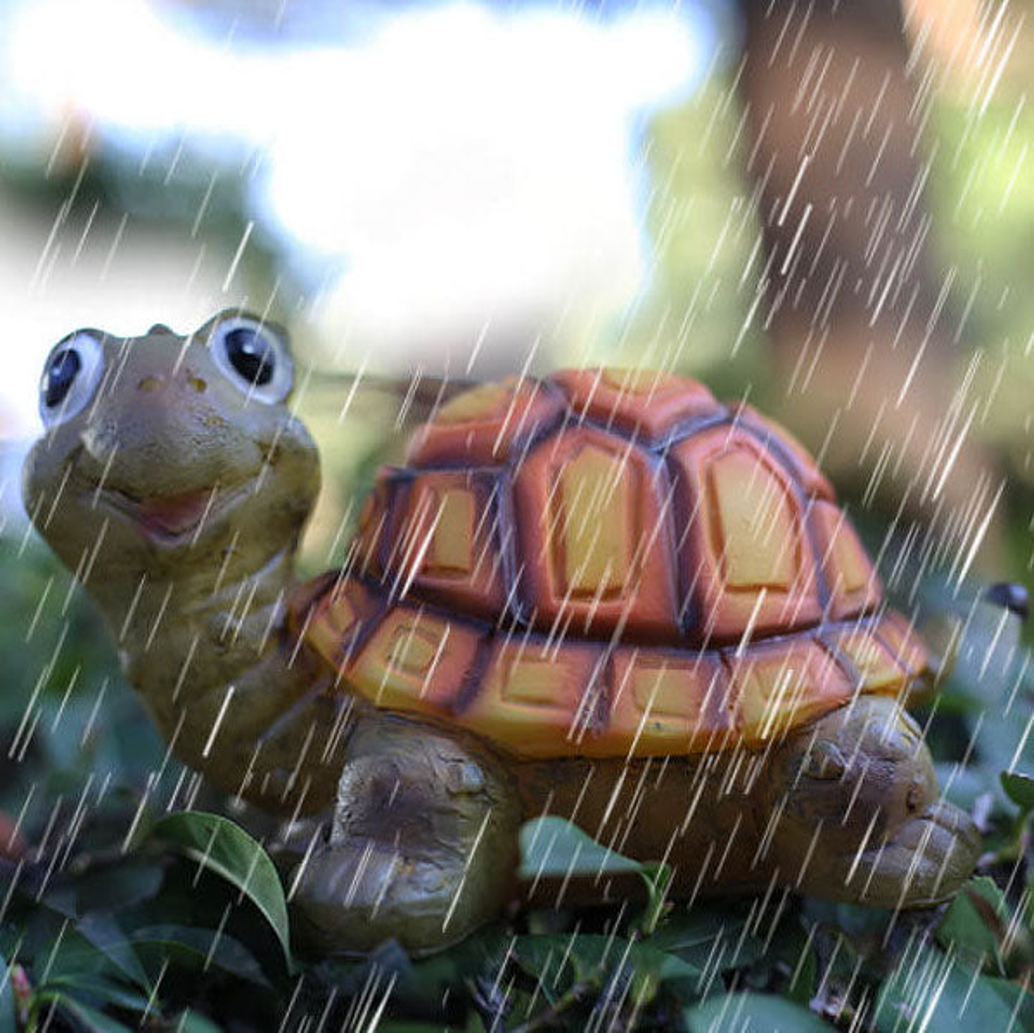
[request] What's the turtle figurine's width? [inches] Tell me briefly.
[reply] Something like 5.4 inches.
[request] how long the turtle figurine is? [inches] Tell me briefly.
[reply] Looks like 9.1 inches.
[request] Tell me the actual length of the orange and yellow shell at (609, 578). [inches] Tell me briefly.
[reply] Around 5.3 inches, longest side.
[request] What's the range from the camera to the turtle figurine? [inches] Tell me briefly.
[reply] Somewhere near 15.1 inches.
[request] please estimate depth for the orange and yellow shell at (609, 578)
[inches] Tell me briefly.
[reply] 15.0 inches or so.
